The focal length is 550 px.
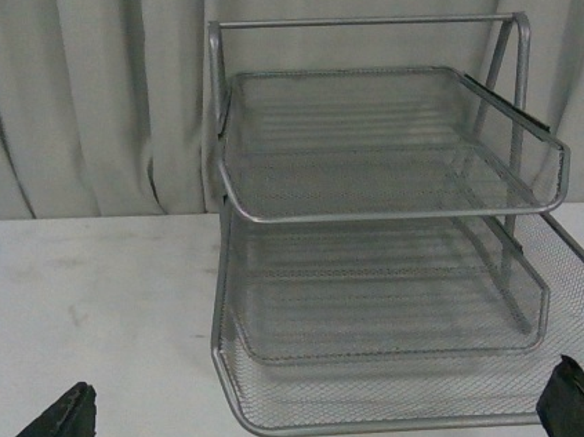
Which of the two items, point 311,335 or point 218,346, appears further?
point 311,335

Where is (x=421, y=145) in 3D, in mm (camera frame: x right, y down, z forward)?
(177, -99, 777)

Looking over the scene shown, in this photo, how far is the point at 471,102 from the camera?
719mm

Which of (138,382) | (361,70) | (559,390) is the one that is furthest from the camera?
(361,70)

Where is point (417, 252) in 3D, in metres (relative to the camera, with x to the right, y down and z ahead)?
(0.148, 0.042, 0.663)

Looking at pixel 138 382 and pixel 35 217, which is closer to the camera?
pixel 138 382

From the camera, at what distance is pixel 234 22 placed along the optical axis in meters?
0.63

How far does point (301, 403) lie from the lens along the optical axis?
32.2 cm

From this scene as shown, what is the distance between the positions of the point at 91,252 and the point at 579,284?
1.717 feet

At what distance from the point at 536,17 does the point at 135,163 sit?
50.7 centimetres

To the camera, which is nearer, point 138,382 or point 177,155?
point 138,382

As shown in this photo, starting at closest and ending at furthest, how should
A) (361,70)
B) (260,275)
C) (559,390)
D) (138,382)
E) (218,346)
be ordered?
(559,390) < (218,346) < (138,382) < (260,275) < (361,70)

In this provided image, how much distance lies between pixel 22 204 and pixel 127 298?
268mm

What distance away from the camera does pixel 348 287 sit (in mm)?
600

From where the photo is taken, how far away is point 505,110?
0.54 meters

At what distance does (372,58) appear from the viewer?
0.72m

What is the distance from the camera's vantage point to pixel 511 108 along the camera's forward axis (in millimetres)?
537

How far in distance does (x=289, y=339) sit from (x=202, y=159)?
0.29 meters

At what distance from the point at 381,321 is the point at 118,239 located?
0.36 m

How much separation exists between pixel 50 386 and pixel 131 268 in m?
0.20

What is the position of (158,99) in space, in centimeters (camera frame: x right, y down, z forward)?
(-16.1, -14.1, 66.0)

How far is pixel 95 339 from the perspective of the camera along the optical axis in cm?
52.0

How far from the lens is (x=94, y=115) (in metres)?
0.66
